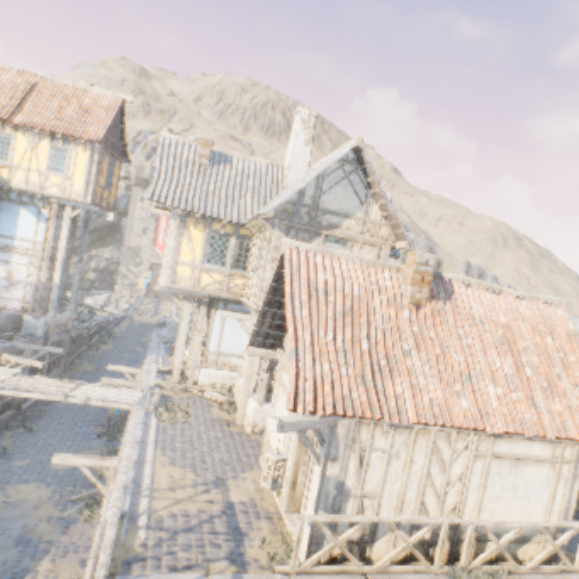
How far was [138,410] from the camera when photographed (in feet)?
60.1

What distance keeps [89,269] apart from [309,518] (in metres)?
58.6

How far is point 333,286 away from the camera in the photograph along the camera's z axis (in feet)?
38.7

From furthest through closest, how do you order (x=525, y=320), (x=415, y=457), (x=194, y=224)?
(x=194, y=224) → (x=525, y=320) → (x=415, y=457)

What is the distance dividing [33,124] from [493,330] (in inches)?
970

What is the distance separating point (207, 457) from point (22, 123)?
68.0ft

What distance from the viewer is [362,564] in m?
10.0

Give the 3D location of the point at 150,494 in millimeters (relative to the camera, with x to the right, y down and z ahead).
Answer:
(-2943, 4525, 12271)

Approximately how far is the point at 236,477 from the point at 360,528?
197 inches

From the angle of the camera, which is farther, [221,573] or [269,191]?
[269,191]

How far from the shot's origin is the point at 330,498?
9838 mm

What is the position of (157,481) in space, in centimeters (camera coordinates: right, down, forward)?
(-298, 450, 1306)

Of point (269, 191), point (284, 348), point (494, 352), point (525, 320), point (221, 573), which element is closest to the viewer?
point (221, 573)

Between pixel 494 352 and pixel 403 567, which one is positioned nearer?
pixel 403 567

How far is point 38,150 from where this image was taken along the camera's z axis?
28.8 meters

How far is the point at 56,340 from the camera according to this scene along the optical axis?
31.0 metres

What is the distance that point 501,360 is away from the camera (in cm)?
1176

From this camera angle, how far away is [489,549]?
10.3 metres

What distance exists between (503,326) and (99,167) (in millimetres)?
23015

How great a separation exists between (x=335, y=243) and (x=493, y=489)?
32.6 feet

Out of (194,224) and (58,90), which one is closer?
(194,224)

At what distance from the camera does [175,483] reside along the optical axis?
1310 cm

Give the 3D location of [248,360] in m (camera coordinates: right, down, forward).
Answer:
(-1.25, 2.46, 18.72)
